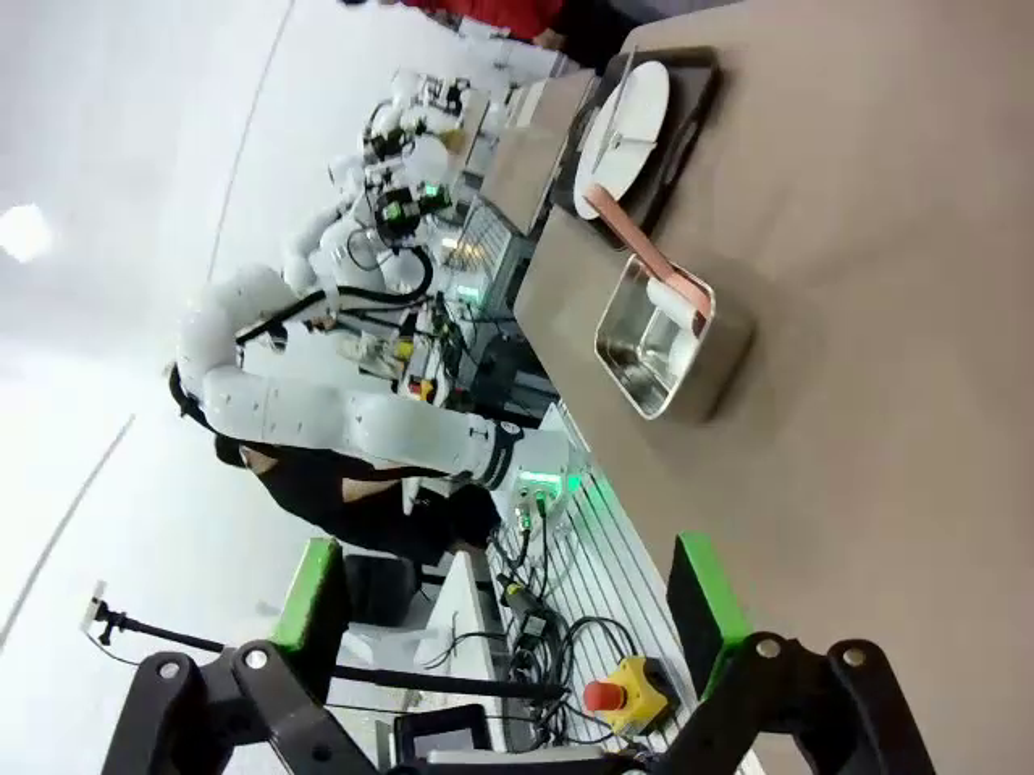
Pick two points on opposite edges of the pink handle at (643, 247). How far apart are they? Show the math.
Physical size ≈ 14.5 cm
Opposite edges: (587, 190), (709, 314)
Size in the image = sqrt((709 - 587)^2 + (314 - 190)^2) = 174 px
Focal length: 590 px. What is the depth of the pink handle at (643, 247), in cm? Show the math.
Distance from the camera = focal length * physical size / size in the image = 590 * 14.5 / 174 = 49.2 cm
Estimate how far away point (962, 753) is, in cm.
20.5
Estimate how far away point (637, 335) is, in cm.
63.3
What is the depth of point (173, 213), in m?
3.692
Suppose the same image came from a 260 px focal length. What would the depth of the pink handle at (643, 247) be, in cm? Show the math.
Distance from the camera = focal length * physical size / size in the image = 260 * 14.5 / 174 = 21.7 cm
